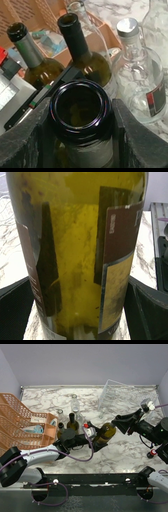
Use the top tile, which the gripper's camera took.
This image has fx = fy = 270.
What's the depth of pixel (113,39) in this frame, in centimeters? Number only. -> 67
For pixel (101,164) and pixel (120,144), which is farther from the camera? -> pixel (101,164)
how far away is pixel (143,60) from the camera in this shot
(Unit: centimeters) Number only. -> 45
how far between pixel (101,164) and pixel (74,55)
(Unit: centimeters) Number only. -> 25
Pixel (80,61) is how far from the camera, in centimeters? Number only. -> 40
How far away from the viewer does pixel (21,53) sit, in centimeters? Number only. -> 40
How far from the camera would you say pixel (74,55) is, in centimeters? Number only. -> 39
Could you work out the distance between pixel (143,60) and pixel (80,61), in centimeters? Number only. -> 12
